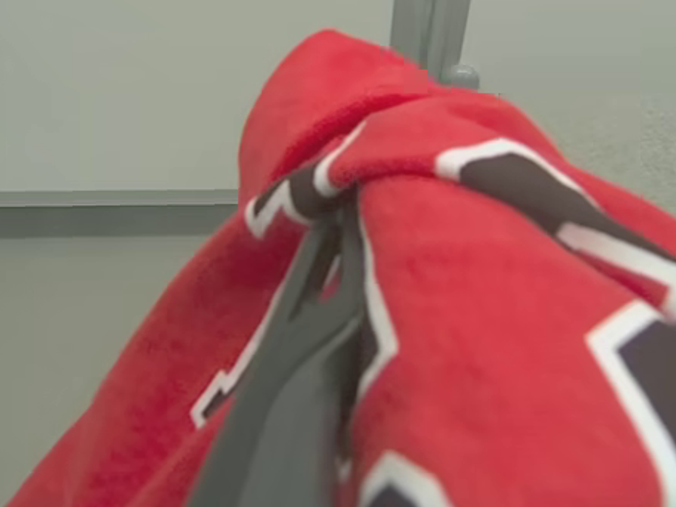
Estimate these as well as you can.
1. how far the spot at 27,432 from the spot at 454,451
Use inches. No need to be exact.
Around 25in
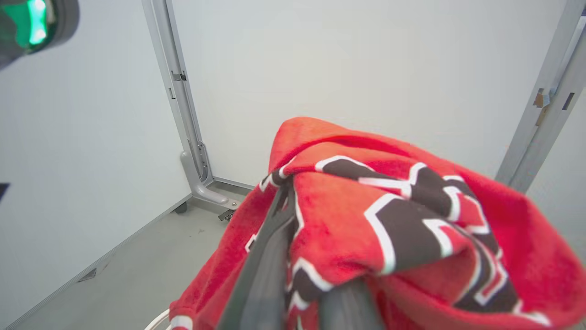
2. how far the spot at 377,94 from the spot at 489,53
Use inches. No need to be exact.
Around 9in
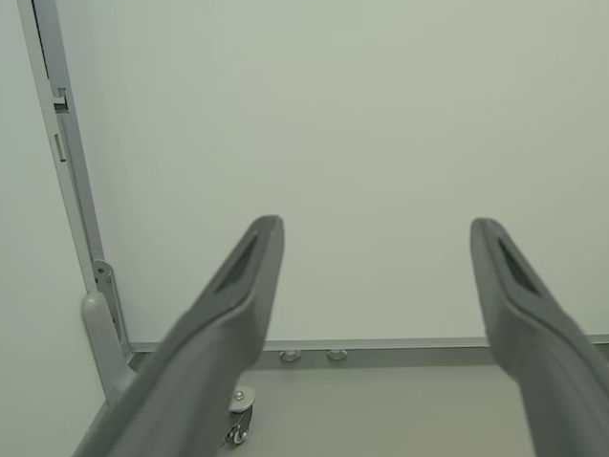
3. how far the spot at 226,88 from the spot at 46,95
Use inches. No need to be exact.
Around 8in
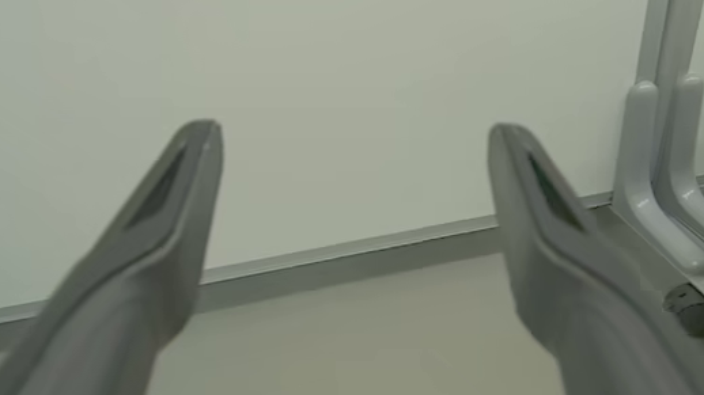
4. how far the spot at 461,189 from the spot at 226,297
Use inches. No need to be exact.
Around 12in
